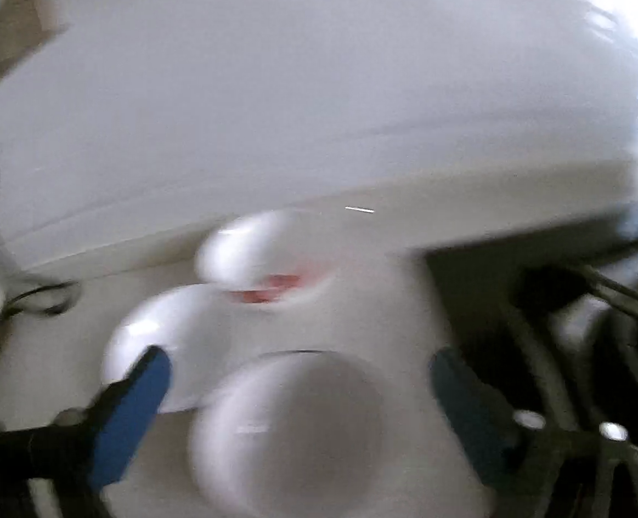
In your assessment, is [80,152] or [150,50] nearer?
[150,50]

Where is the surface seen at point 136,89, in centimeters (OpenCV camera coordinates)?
(-18.8, -17.9, 28.2)

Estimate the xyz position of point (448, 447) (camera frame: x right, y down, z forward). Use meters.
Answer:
(0.085, 0.120, 0.181)

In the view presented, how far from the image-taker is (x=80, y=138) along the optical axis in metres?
0.304

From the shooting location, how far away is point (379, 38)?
279 millimetres

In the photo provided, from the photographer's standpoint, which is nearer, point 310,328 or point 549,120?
point 310,328

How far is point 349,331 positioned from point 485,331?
0.113 m

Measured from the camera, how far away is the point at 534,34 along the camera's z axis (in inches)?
10.56

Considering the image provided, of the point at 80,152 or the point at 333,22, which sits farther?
the point at 80,152

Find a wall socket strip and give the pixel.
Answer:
(0, 40)

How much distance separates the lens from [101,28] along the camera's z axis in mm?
228

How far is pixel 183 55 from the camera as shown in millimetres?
269

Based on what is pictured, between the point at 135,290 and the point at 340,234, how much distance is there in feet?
0.843

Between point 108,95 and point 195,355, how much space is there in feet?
0.936

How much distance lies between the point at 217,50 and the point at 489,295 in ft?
1.103

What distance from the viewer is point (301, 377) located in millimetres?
191

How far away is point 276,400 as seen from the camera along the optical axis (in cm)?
18.9

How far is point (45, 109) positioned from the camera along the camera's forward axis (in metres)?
0.269
